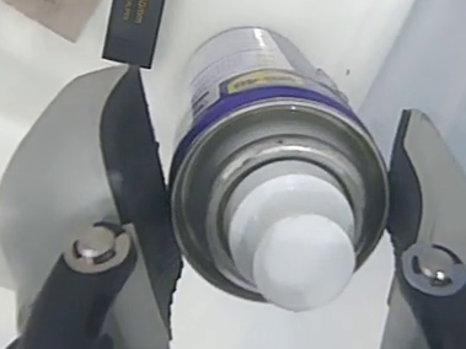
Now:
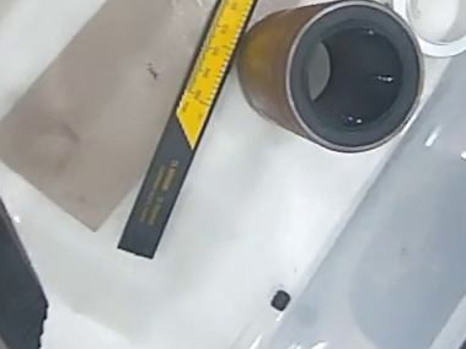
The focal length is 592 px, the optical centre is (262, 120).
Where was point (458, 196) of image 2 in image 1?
out of view
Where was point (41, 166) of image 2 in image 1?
out of view
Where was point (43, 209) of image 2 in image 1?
out of view
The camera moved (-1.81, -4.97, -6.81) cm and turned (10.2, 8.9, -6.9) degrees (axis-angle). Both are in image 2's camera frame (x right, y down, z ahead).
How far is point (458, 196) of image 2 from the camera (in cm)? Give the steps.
In image 1: out of view, so can't triangulate
Depth ≈ 22.5 cm
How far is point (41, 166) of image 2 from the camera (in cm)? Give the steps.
In image 1: out of view, so can't triangulate
Depth ≈ 24.3 cm
